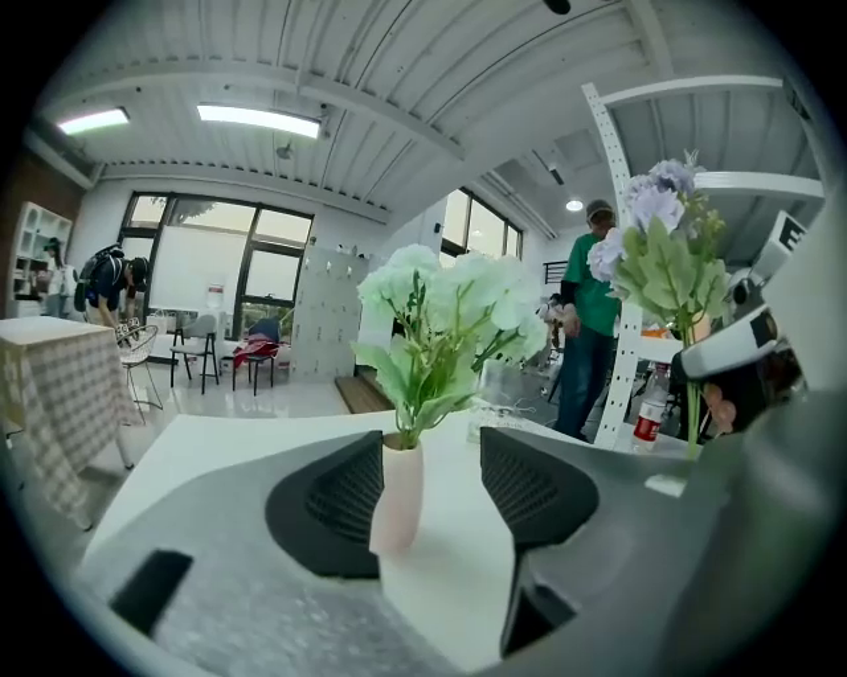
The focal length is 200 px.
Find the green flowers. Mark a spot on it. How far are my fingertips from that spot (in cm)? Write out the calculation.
Where the fingertips would meet: pixel (440, 428), depth ≈ 11.0 cm
Green flowers: pixel (444, 311), depth ≈ 13.8 cm
Forward = object depth − fingertip depth = 13.8 − 11.0 = 2.8 cm
Right of the fingertips ≈ 0.4 cm
Down from the fingertips ≈ -7.1 cm
Total distance = √(forward² + right² + down²) = √(2.8² + 0.4² + (-7.1)²) = 7.6 cm
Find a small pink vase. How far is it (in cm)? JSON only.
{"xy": [396, 497], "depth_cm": 14.1}
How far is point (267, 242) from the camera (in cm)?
250.4
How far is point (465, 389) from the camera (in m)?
0.15
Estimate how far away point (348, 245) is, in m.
2.93
